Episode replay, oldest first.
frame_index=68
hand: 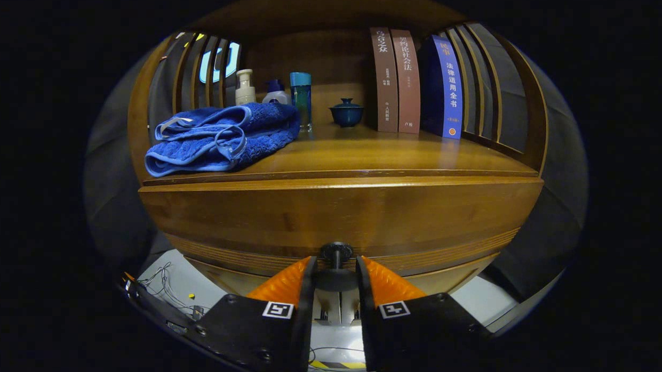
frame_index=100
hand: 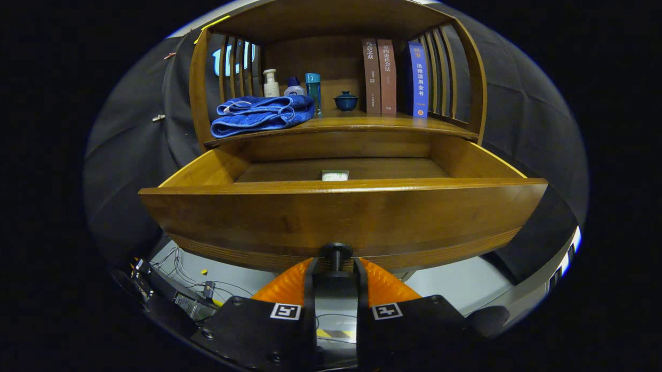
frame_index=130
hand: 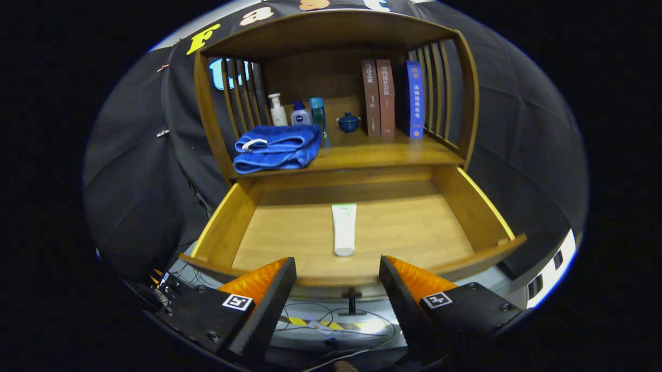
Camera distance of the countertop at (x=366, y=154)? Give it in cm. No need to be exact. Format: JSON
{"value_cm": 37}
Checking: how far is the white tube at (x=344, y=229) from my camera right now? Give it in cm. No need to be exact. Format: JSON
{"value_cm": 34}
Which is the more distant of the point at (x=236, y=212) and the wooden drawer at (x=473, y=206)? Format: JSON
{"value": "point at (x=236, y=212)"}
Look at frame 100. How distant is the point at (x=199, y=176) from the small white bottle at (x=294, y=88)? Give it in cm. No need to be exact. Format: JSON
{"value_cm": 36}
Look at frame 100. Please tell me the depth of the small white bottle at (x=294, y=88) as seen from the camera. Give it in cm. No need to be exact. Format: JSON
{"value_cm": 41}
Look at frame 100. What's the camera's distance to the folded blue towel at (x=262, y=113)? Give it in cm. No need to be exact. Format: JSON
{"value_cm": 26}
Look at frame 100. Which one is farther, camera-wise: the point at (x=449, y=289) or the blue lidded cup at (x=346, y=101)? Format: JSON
{"value": "point at (x=449, y=289)"}
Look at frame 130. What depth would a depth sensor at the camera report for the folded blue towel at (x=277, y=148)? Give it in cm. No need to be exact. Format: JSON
{"value_cm": 34}
